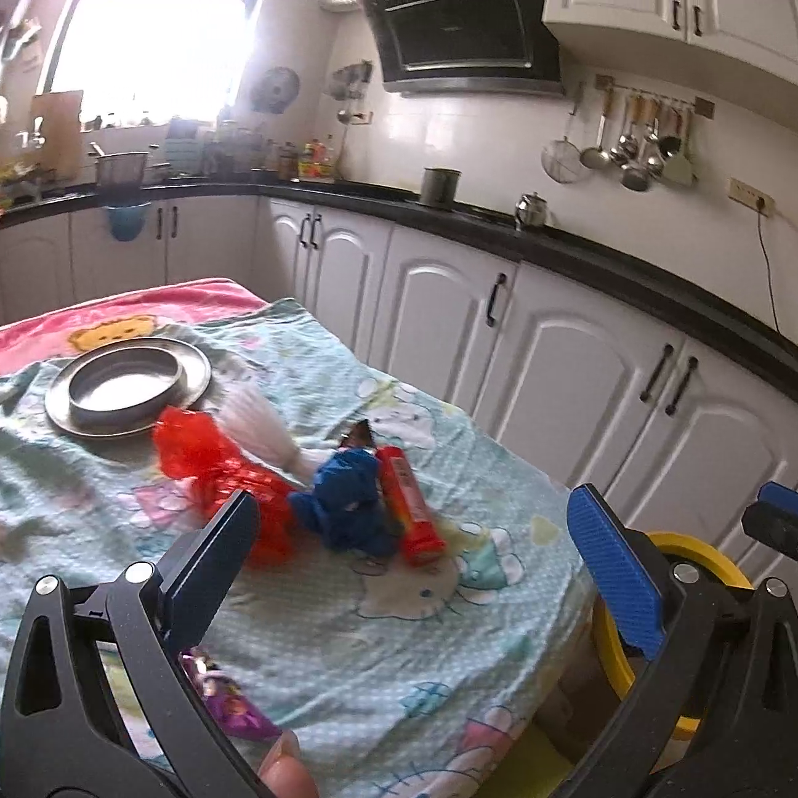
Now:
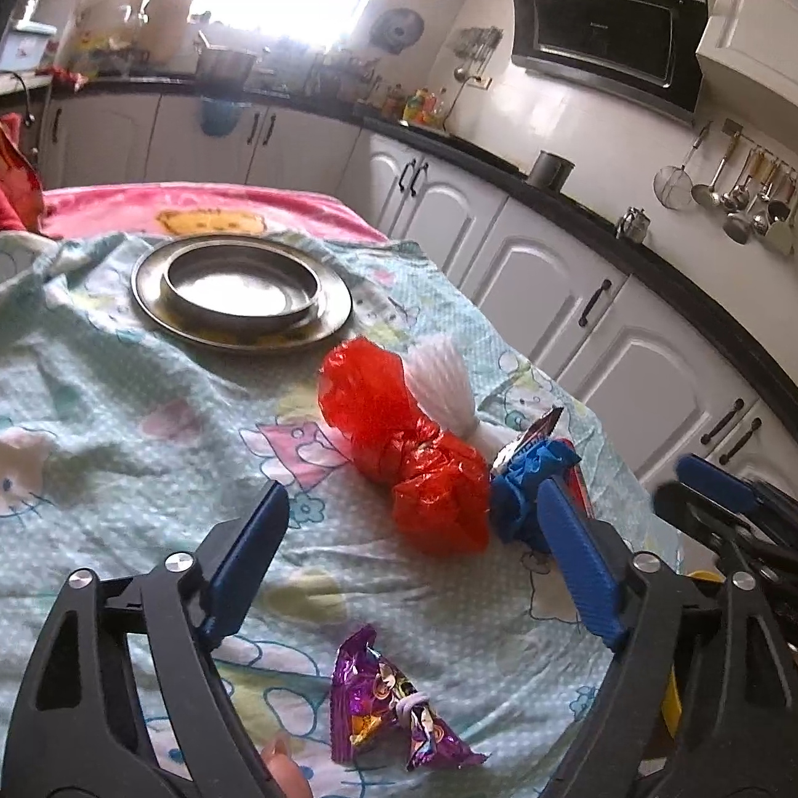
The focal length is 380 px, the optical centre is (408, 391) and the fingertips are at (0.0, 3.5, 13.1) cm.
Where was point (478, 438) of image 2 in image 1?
[299, 464]
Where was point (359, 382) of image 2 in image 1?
[178, 441]
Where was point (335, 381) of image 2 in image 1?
[161, 445]
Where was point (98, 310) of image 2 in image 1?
[24, 427]
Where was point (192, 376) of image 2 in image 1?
[84, 462]
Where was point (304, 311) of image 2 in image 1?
[165, 393]
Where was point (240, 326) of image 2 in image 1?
[118, 418]
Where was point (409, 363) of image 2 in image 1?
[221, 416]
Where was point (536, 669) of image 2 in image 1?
[366, 664]
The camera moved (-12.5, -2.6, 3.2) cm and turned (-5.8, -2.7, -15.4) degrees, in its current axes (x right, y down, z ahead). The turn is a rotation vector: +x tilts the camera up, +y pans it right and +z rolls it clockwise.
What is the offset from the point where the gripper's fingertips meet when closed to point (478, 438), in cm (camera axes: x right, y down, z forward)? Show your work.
Same point in image 1: (299, 464)
Lens distortion: small
Without the rotation = (299, 464) rotated by (5.8, 2.7, 15.4) degrees = (309, 396)
Shift in x = 309 − 478 = -169 px
Pixels from centre = 309 − 408 = -99 px
Depth = (focal length × move right − pixels from centre × move ahead) ÷ shift = (380 × (-12.5) − (-99) × 3.2) ÷ (-169) = (-4750 − (-316.8)) ÷ (-169) = -4433.2 ÷ (-169) = 26.2 cm
Right of the camera = (x − centre x) × depth ÷ focal length = (478 − 408) × 26.2 ÷ 380 = 4.8 cm
Down from the camera = (y − centre y) × depth ÷ focal length = (438 − 391) × 26.2 ÷ 380 = 3.2 cm
From the fingertips = (right, down, depth) − fingertips = (4.8, 3.2, 26.2) − (0.0, 3.5, 13.1) = (4.8, -0.3, 13.1) cm
Between the fingers? no
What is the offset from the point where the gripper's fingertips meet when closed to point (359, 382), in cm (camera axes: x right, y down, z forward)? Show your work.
Same point in image 1: (178, 441)
Lens distortion: too large to triangulate
Depth ≈ 19.9 cm
Right of the camera = (x − centre x) × depth ÷ focal length = (359 − 408) × 19.9 ÷ 380 = -2.6 cm
Down from the camera = (y − centre y) × depth ÷ focal length = (382 − 391) × 19.9 ÷ 380 = -0.5 cm
From the fingertips = (right, down, depth) − fingertips = (-2.6, -0.5, 19.9) − (0.0, 3.5, 13.1) = (-2.6, -4.0, 6.8) cm
Between the fingers? no
